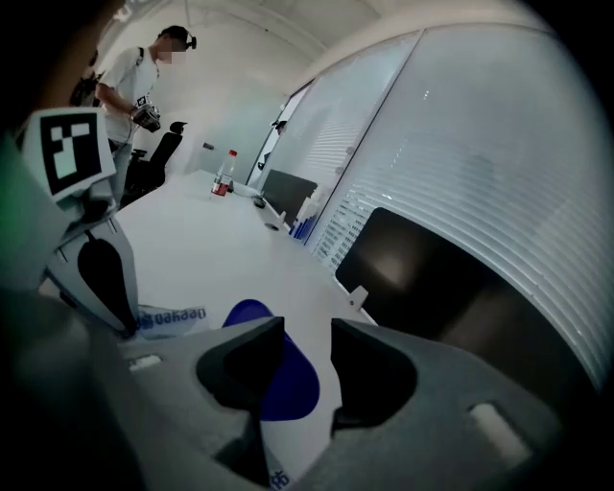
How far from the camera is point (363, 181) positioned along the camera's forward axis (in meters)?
0.45

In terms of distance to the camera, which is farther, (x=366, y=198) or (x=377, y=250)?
(x=366, y=198)

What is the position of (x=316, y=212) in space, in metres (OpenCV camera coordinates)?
(0.031, -0.130, 0.578)

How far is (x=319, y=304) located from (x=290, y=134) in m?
1.34

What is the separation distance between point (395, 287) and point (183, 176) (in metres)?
1.10

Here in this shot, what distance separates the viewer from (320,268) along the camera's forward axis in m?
0.48

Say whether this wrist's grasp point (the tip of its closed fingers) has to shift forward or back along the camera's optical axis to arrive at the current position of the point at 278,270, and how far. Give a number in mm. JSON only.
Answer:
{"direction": "forward", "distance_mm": 240}

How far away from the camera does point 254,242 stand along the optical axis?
415 mm

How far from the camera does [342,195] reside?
0.51 meters

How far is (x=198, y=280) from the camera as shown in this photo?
0.649 feet

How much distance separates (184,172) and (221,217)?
1.74 metres

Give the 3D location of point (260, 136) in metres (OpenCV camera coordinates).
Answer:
(-0.735, -1.656, 1.859)

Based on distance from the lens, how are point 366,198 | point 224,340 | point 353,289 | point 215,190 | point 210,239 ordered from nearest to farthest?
point 224,340
point 210,239
point 353,289
point 366,198
point 215,190

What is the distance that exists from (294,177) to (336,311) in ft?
2.33

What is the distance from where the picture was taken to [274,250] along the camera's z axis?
432mm

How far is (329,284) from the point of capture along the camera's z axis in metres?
0.41

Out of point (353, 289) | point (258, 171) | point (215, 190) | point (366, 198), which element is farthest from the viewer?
point (258, 171)

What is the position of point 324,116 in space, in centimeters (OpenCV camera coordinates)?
(10.0, -78.4, 71.2)

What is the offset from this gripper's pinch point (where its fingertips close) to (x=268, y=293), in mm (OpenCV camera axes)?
(-69, 40, 152)

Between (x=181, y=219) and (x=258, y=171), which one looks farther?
(x=258, y=171)

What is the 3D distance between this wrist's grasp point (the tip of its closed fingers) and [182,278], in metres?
0.20

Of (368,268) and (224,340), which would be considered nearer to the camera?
(224,340)

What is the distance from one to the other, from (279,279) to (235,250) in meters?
0.13

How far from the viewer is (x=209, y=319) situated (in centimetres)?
15.2

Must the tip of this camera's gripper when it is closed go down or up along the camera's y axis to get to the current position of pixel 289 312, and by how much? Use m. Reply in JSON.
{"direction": "down", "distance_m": 0.068}

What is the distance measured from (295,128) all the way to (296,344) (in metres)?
1.37

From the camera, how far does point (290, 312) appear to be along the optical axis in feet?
0.80
